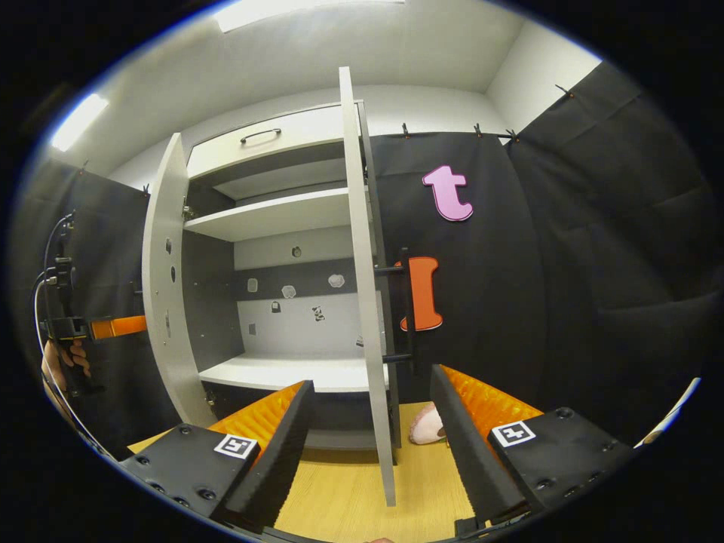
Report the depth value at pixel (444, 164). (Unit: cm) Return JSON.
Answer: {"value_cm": 90.2}
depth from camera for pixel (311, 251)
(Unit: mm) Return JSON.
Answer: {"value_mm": 778}
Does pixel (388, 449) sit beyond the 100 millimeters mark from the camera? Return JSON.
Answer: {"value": true}
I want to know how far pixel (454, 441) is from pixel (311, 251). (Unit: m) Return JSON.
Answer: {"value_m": 0.749}
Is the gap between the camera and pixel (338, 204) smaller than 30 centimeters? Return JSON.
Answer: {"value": false}
